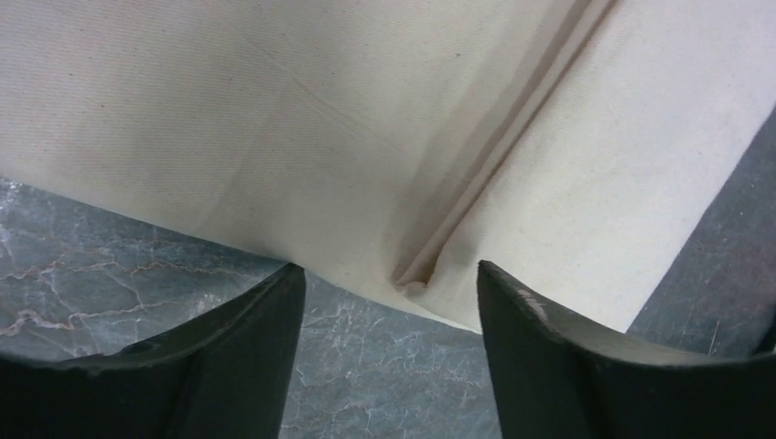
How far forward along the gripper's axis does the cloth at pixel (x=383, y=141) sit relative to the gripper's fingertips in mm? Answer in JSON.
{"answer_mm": 41}

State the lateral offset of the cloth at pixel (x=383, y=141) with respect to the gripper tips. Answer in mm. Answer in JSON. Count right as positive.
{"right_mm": -2}

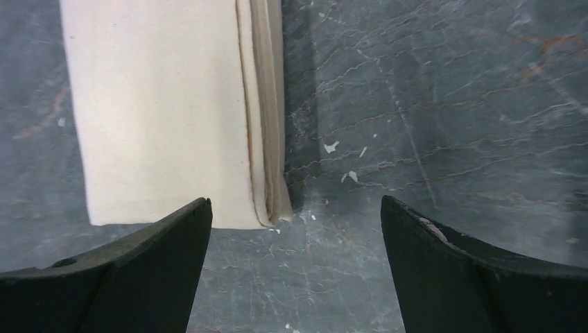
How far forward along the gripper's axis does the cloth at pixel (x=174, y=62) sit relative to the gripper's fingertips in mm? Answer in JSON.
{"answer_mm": 97}

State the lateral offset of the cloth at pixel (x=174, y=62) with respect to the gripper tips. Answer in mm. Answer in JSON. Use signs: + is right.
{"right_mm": -79}

